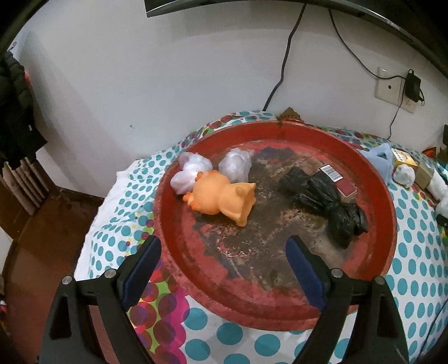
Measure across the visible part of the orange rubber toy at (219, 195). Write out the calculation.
True size ~ 4.6 cm
Edge pixels: (213, 214), (226, 177)
Size in the image = sqrt((226 - 213)**2 + (214 - 177)**2) = 39 px
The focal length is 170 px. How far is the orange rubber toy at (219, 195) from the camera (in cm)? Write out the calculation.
Depth = focal length * true size / size in the image = 170 * 4.6 / 39 = 20.1 cm
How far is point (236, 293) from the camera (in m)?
0.149
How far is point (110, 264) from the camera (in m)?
0.284
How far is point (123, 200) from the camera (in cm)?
46.7
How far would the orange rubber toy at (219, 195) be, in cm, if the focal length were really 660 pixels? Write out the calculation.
Depth = focal length * true size / size in the image = 660 * 4.6 / 39 = 77.8 cm
